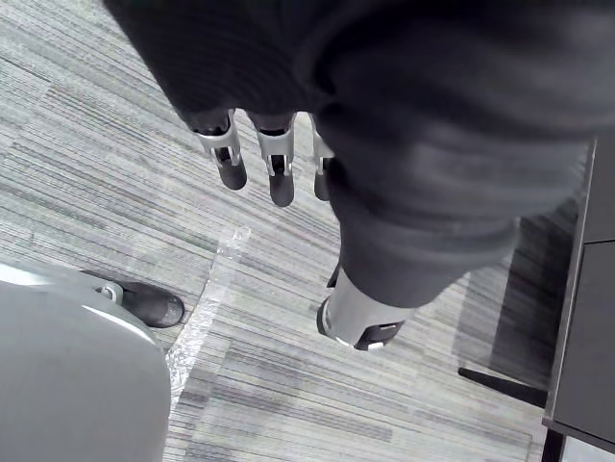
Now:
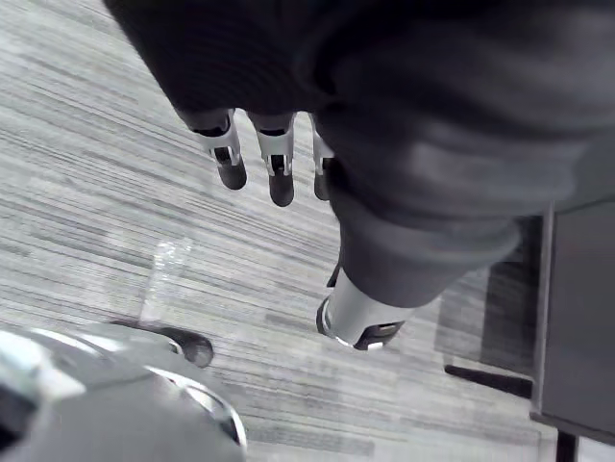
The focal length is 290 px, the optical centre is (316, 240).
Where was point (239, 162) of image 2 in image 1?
on the gripper
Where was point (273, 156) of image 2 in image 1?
on the gripper
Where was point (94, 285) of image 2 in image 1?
[164, 263]
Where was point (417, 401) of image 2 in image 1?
[432, 397]
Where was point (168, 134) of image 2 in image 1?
hidden
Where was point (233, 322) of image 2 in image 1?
[280, 309]
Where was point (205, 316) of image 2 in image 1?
[257, 301]
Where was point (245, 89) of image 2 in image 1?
on the gripper
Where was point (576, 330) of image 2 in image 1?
[591, 349]
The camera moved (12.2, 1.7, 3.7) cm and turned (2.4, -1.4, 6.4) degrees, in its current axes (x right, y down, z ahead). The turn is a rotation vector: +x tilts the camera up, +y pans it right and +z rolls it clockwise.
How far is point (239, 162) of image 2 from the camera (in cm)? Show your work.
In image 1: it moves with the camera, so can't triangulate
Depth by eye ≈ 16.4 cm
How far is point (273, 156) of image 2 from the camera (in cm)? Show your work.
In image 1: it moves with the camera, so can't triangulate
Depth by eye ≈ 16.4 cm
